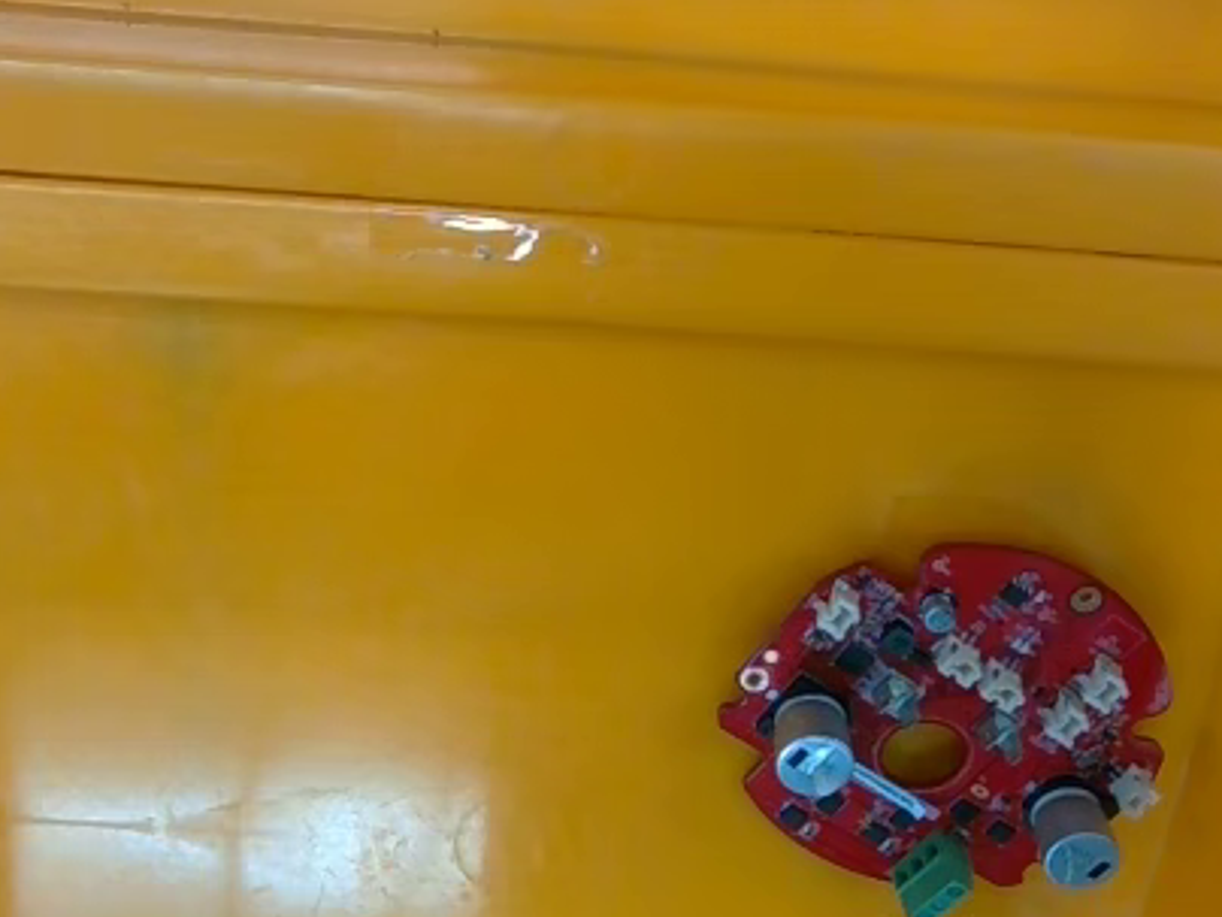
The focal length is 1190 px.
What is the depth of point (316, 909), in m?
0.28
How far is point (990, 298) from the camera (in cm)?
16.5
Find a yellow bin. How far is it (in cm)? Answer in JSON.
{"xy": [394, 225], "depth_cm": 16.1}
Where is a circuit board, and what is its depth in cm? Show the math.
Pixel: (1020, 676)
Endpoints: (730, 702), (1138, 722)
Apparent span = √((1138 − 730)² + (722 − 702)²) = 408 px
Real span ≈ 8.7 cm
Distance from the camera = focal length × real span ÷ apparent span = 1190 × 8.7 ÷ 408 = 25.4 cm
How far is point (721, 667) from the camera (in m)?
0.26
